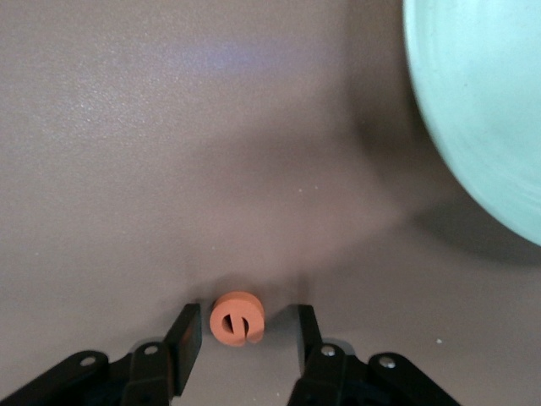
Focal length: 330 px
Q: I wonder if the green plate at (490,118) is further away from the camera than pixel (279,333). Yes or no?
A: No.
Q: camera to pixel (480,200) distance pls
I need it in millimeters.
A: Roughly 114 mm.
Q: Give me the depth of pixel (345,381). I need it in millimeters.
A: Roughly 103 mm.
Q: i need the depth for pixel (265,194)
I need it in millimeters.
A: Roughly 146 mm.
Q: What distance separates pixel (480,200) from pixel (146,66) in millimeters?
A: Roughly 138 mm.
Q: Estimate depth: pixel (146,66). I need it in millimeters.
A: Roughly 133 mm.
